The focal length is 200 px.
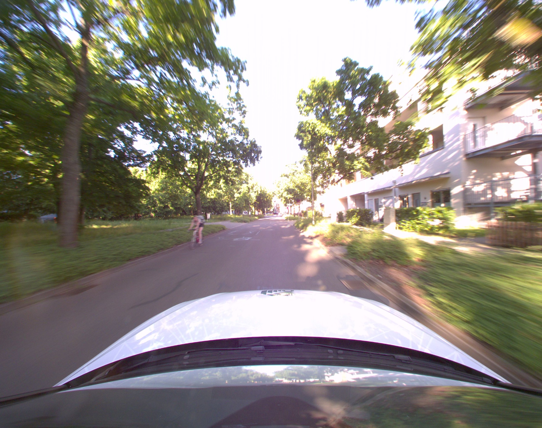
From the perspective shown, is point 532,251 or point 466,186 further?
point 466,186

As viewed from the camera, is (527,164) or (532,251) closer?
(532,251)

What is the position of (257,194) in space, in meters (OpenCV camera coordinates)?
(-4.29, -4.54, 50.31)

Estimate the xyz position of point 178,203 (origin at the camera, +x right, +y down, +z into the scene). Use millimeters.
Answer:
(-18116, -1738, 37989)

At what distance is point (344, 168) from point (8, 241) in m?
17.1

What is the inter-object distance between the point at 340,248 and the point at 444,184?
10641 mm

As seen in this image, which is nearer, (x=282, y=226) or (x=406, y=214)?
(x=406, y=214)

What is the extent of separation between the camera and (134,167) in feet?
55.1

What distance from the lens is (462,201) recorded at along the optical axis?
40.1 ft

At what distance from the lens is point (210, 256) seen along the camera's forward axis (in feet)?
24.9

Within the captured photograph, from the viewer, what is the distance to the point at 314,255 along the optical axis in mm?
7362

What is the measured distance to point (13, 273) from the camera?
14.2 ft

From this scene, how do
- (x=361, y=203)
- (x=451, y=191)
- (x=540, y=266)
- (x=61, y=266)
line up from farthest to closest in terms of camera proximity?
(x=361, y=203) > (x=451, y=191) > (x=61, y=266) > (x=540, y=266)

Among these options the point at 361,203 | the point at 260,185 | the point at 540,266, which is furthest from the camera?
the point at 260,185

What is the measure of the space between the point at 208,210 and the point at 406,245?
33043 mm

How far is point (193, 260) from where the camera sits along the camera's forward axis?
23.3 ft

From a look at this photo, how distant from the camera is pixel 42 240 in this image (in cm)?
985

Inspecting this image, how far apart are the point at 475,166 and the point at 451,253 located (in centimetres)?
1165

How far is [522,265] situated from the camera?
2906mm

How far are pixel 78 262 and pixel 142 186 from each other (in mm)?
11663

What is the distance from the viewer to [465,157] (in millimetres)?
12158

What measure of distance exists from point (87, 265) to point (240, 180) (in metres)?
43.3

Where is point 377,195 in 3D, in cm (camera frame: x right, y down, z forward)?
(1144, -186, 2257)
